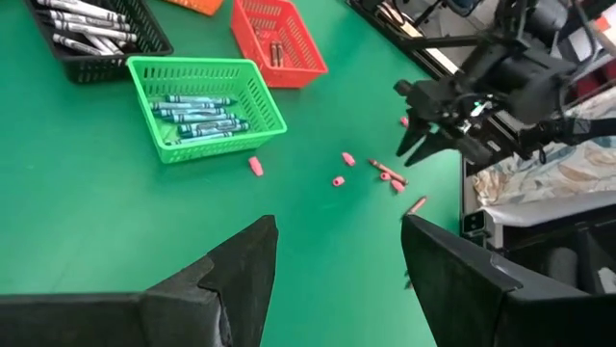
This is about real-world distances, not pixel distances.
Could you work out the distance between pixel (420, 278) and pixel (138, 229)? Round it. Write numbers in words.
thirty centimetres
How far does the camera sit from pixel (530, 22)? Round it. Write numbers in words.
thirty-eight centimetres
I want to know how far pixel (138, 229) is from the camera. Round it. Write numbers in words.
thirty-one centimetres
